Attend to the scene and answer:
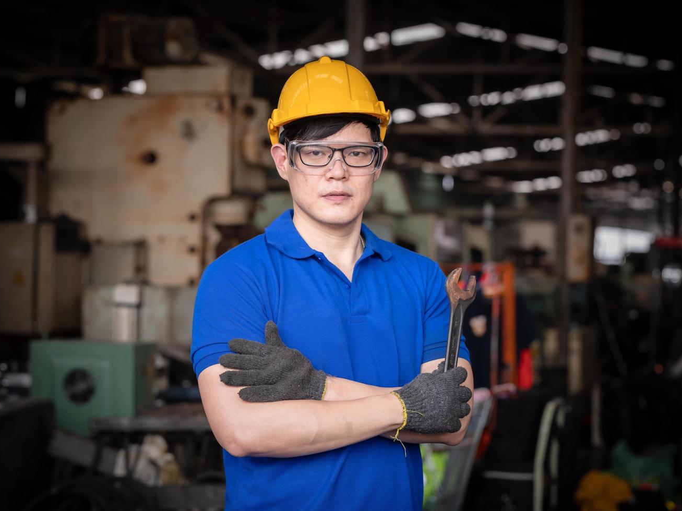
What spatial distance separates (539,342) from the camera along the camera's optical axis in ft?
18.4

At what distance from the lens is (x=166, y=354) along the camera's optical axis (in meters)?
3.38

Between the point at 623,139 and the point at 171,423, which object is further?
the point at 623,139

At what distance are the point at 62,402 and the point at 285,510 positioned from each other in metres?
2.16

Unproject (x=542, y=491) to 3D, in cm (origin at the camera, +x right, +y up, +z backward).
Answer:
(89, -105, -327)

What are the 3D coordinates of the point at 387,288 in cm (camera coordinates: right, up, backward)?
(9, -6, -139)

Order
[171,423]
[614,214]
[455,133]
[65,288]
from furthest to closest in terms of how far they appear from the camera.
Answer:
[614,214]
[455,133]
[65,288]
[171,423]

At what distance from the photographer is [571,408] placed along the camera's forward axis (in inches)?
150

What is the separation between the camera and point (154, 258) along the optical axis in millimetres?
3655

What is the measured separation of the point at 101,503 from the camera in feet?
8.49

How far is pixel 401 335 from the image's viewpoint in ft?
4.48

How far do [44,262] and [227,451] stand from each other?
8.33ft

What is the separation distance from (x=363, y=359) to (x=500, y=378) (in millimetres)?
2842

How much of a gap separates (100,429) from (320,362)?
1.97 meters

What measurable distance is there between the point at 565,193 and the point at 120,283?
4.16m

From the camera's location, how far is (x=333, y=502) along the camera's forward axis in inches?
48.2

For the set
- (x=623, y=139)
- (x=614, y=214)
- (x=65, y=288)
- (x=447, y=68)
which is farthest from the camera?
(x=614, y=214)

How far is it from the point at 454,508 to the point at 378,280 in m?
1.78

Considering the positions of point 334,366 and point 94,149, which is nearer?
point 334,366

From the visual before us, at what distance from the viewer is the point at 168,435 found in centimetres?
316

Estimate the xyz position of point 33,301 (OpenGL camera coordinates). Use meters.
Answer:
(-1.46, -0.22, -3.47)

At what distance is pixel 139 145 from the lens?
11.9 ft

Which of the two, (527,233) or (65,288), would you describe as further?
(527,233)
